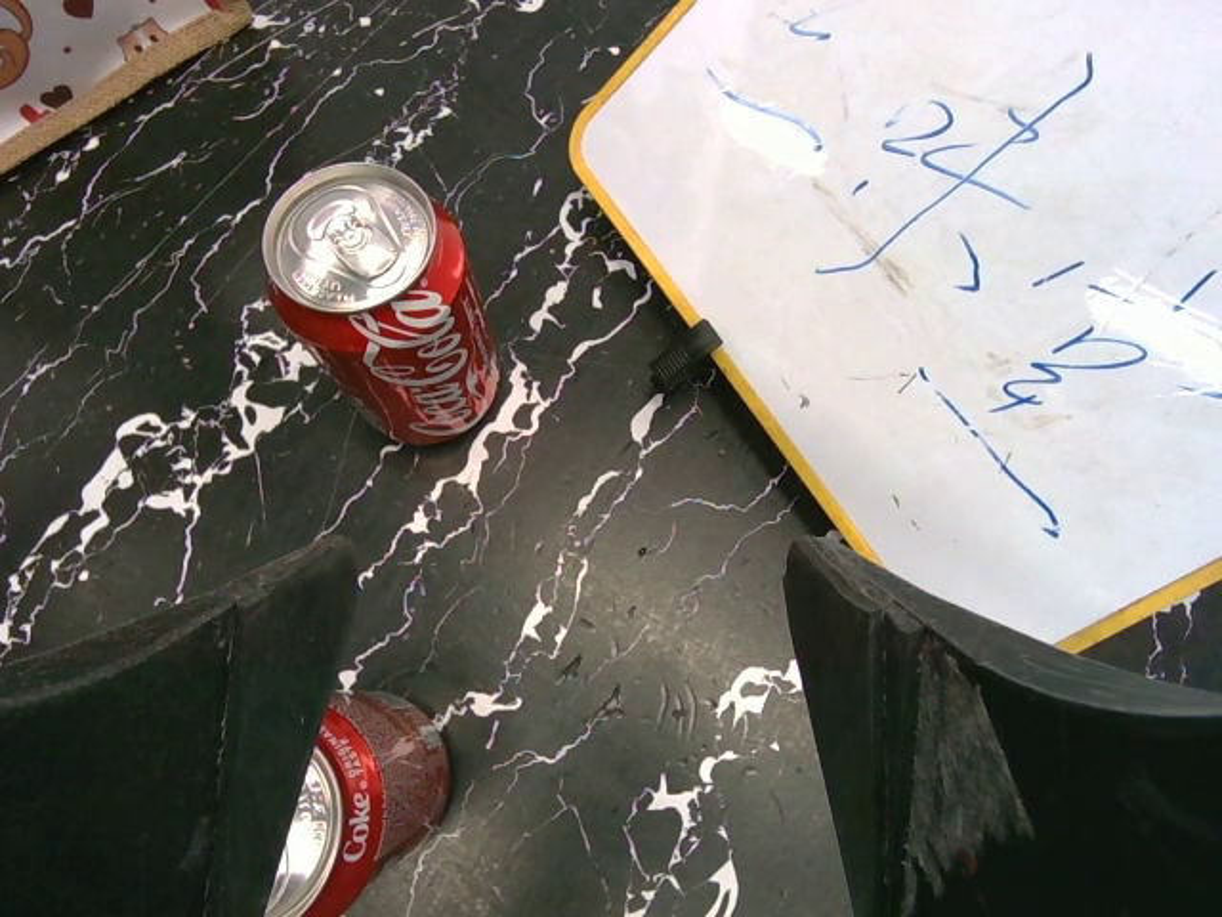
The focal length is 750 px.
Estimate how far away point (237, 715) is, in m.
0.097
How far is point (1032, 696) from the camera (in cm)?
7.0
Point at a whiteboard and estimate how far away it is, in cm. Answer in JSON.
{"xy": [936, 214], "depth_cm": 27.6}
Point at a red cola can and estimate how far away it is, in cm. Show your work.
Position in the image: (371, 281)
Endpoints: (319, 360), (461, 238)
Span in pixels = sqrt((461 - 319)**2 + (360 - 238)**2) = 187 px
Real span ~ 6.1 cm
Depth = focal length * real span / span in pixels = 750 * 6.1 / 187 = 24.5 cm
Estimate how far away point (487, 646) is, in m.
0.308
